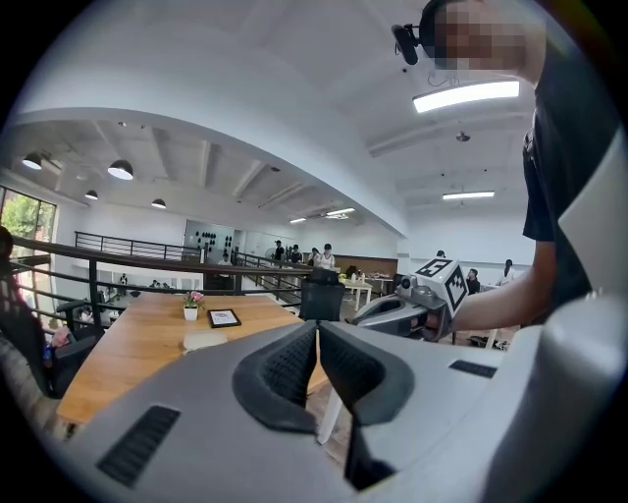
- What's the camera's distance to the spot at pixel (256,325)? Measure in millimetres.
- around 709 mm
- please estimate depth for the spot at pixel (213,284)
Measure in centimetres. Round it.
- around 396 cm
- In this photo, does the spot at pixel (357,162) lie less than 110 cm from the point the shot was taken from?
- no
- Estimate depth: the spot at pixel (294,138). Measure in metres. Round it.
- around 1.52 m
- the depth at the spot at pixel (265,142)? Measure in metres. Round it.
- around 1.28 m
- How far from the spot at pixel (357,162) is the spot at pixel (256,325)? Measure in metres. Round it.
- around 2.76 m
